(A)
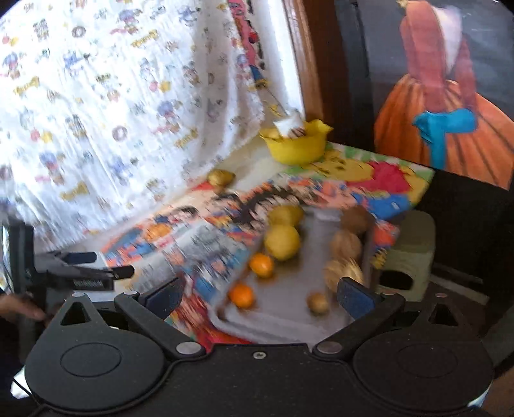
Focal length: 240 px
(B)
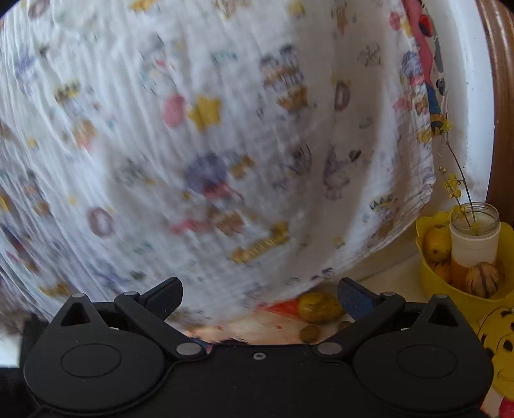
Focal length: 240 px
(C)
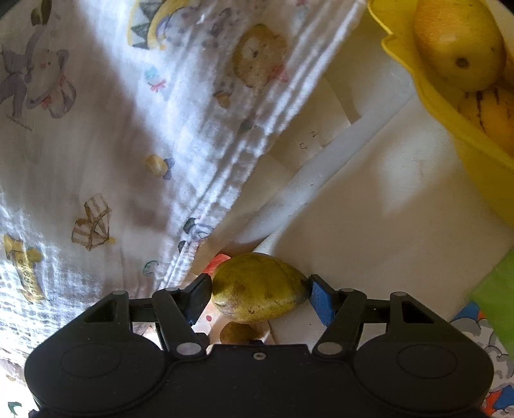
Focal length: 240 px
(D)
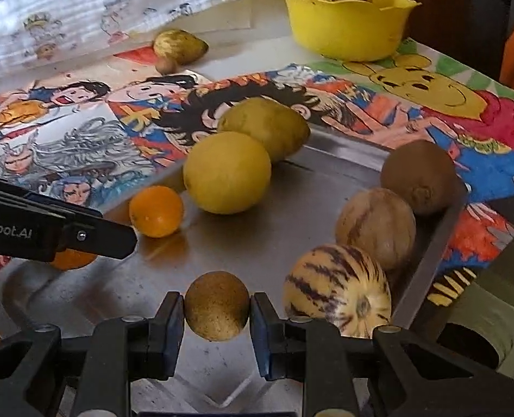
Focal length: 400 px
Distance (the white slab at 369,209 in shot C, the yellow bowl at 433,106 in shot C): 0.11m
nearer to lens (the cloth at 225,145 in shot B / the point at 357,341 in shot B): the point at 357,341 in shot B
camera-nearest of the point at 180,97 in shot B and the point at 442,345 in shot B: the point at 442,345 in shot B
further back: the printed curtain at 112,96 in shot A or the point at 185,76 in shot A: the point at 185,76 in shot A
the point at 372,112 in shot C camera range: 0.16m
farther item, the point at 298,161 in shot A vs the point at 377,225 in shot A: the point at 298,161 in shot A
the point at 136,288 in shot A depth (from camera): 0.38m
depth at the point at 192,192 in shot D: 0.26m
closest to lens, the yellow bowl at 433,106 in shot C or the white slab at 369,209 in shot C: the yellow bowl
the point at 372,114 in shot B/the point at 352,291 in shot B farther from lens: the point at 372,114 in shot B
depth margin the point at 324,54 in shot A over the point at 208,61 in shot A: 0.12m
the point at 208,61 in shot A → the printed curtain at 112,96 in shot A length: 0.27m
